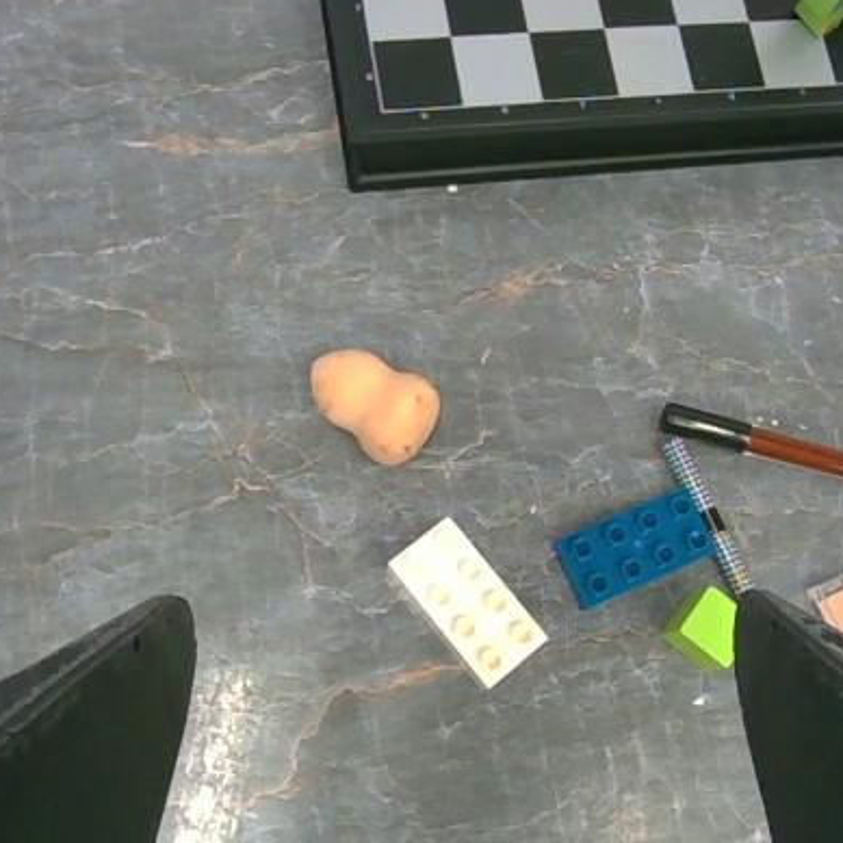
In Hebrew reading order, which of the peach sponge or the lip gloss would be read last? the peach sponge
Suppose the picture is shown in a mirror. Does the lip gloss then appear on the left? yes
